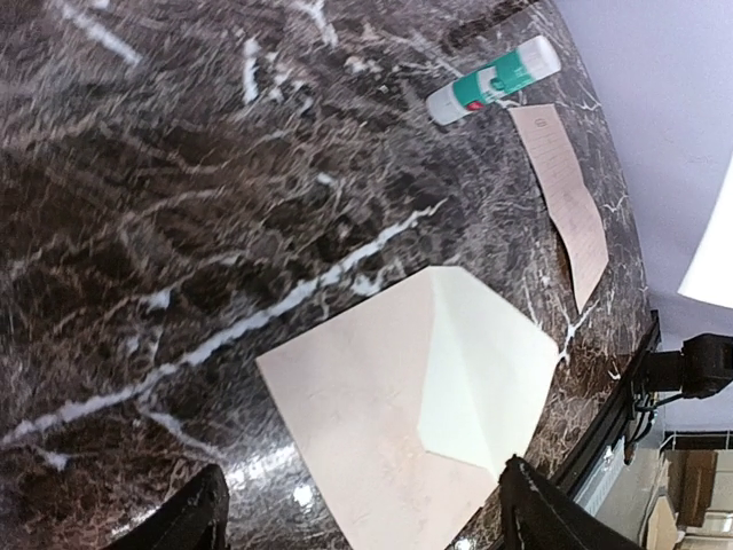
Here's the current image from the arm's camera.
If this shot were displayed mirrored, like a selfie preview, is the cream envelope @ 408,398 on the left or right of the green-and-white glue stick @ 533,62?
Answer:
right
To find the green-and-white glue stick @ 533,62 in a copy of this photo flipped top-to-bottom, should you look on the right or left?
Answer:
right
